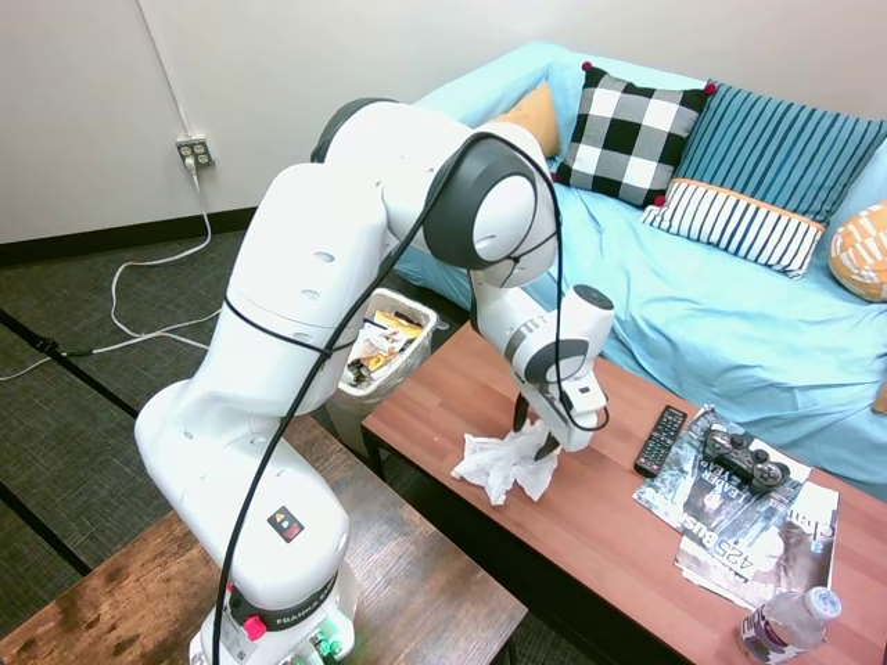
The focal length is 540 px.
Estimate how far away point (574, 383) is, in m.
0.859
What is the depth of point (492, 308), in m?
0.806
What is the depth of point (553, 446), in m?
0.947
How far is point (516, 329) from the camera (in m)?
0.781
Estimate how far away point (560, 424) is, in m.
0.895
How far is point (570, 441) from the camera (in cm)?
87.3
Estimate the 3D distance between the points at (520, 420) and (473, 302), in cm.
30.7
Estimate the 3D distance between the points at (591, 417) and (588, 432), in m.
0.027
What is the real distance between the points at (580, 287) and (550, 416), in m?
0.236
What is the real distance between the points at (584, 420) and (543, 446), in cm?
12.8
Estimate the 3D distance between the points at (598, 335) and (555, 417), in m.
0.176
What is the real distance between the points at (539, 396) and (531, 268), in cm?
40.8
